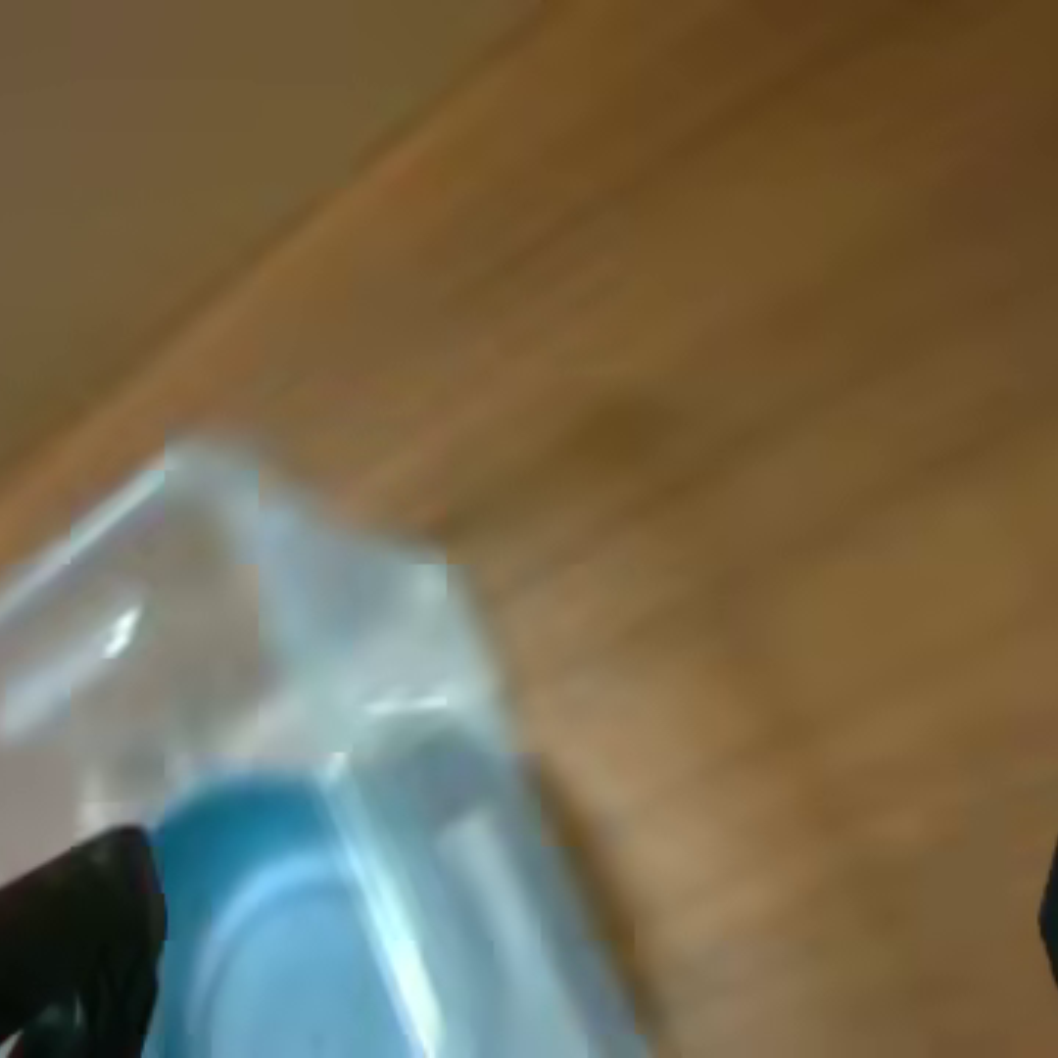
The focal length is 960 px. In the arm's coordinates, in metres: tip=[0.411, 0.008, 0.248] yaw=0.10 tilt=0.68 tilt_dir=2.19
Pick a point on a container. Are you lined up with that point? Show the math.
Container: at (136, 677)
Where the gripper would land if lowered straight down: (903, 730)
Gap right in the image ≈ -0.295 m
Gap up in the image ≈ 0.016 m
Image right, in the arm's axes = (cos(yaw), sin(yaw)) = (cos(0.10), sin(0.10)) = (0.995, 0.100)
Image up, in the arm's axes = (-sin(yaw), cos(yaw)) = (-0.100, 0.995)
Move = gap right * image right + gap up * image up = -0.295 * (0.995, 0.100) + 0.016 * (-0.100, 0.995) = (-0.295, -0.014) m
Goal = tip + move = (0.411, 0.008) + (-0.295, -0.014) = (0.116, -0.006) m
Length of the move = sqrt((-0.295)^2 + (-0.014)^2) = 0.295 m
Lined up (within 0.02 m)? 0.295 >= 0.02, so no
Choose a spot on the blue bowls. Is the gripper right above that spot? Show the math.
Blue bowls: at (268, 927)
Where the gripper would land if lowered straight down: (903, 730)
Gap right in the image ≈ -0.271 m
Gap up in the image ≈ -0.093 m
Image right, in the arm's axes = (cos(yaw), sin(yaw)) = (cos(0.10), sin(0.10)) = (0.995, 0.100)
Image up, in the arm's axes = (-sin(yaw), cos(yaw)) = (-0.100, 0.995)
Move = gap right * image right + gap up * image up = -0.271 * (0.995, 0.100) + (-0.093) * (-0.100, 0.995) = (-0.260, -0.120) m
Goal = tip + move = (0.411, 0.008) + (-0.260, -0.120) = (0.151, -0.112) m
Length of the move = sqrt((-0.260)^2 + (-0.120)^2) = 0.286 m
Lined up (within 0.02 m)? 0.286 >= 0.02, so no
